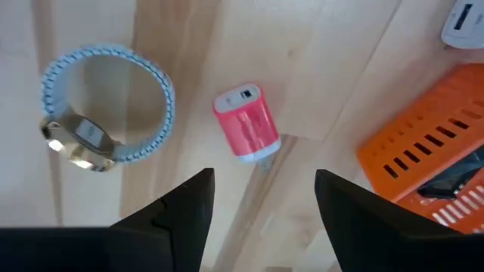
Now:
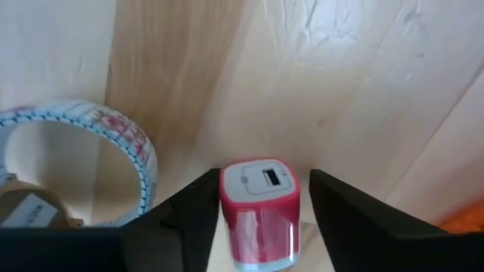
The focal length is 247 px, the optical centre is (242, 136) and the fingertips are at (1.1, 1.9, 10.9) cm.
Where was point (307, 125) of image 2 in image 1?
[280, 55]
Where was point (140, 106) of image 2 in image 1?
[159, 47]
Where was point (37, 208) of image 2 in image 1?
[90, 129]
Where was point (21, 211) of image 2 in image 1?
[81, 130]
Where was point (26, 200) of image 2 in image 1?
[82, 123]
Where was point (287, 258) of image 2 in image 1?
[273, 145]
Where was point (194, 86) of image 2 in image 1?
[198, 29]
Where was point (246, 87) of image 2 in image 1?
[236, 27]
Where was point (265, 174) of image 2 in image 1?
[242, 93]
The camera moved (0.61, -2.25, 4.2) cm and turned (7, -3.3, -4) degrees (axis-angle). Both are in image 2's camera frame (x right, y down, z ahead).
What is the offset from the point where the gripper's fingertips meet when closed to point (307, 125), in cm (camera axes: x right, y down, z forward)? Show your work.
Match in image 1: (280, 55)
Lens distortion: small
Without the rotation = (280, 55) rotated by (-7, 3.3, 4) degrees = (298, 90)
Disparity in y = 90 − 125 = -35 px
Pixels from centre = 90 − 136 = -46 px
Depth = (focal length × move down − pixels from centre × move ahead) ÷ disparity = (247 × (-2.25) − (-46) × 4.2) ÷ (-35) = (-555.75 − (-193.2)) ÷ (-35) = -362.55 ÷ (-35) = 10.4 cm
Right of the camera = (x − centre x) × depth ÷ focal length = (307 − 242) × 10.4 ÷ 247 = 2.7 cm
Down from the camera = (y − centre y) × depth ÷ focal length = (125 − 136) × 10.4 ÷ 247 = -0.5 cm
From the fingertips = (right, down, depth) − fingertips = (2.7, -0.5, 10.4) − (1.1, 1.9, 10.9) = (1.6, -2.4, -0.5) cm
Would the fingertips close on that exact spot? no
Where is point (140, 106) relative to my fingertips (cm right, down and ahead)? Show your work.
Match in image 1: (159, 47)
Lens distortion: small
Without the rotation = (159, 47) rotated by (-7, 3.3, 4) degrees = (182, 76)
Disparity in x = 182 − 140 = 42 px
Pixels from centre = 182 − 242 = -60 px
Depth = (focal length × move right − pixels from centre × move ahead) ÷ disparity = (247 × 0.61 − (-60) × 4.2) ÷ 42 = (150.67 − (-252)) ÷ 42 = 402.67 ÷ 42 = 9.6 cm
Right of the camera = (x − centre x) × depth ÷ focal length = (140 − 242) × 9.6 ÷ 247 = -4.0 cm
Down from the camera = (y − centre y) × depth ÷ focal length = (106 − 136) × 9.6 ÷ 247 = -1.2 cm
From the fingertips = (right, down, depth) − fingertips = (-4.0, -1.2, 9.6) − (1.1, 1.9, 10.9) = (-5.1, -3.1, -1.3) cm
Would the fingertips close on that exact spot? no
